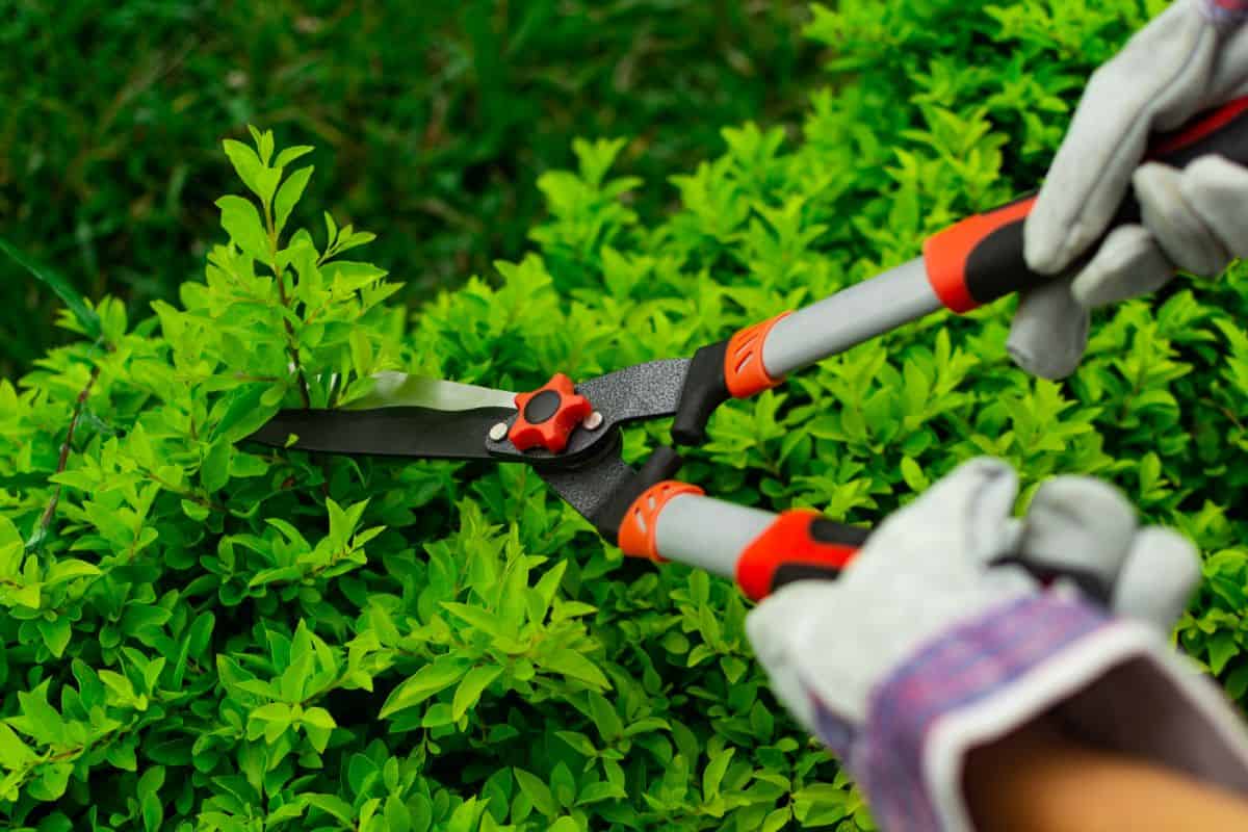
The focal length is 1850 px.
farther from lens, the thin stem near 65,456 or the orange rubber grip near 797,552: The thin stem.
true distance the thin stem near 65,456 to the red pivot bolt near 548,416: 32.2 centimeters.
depth at the red pivot bolt: 104.5 centimeters.
the leafy twig near 285,305 camera depth: 105.3 centimeters.
point 411,521/point 1072,58 closer to camera: Point 411,521.
viewer distance to point 113,574: 106.5 centimeters.
point 292,599 depth from viewpoint: 108.9 centimeters.
lens-to-black shear blade near 387,431 distance: 107.3 centimeters.
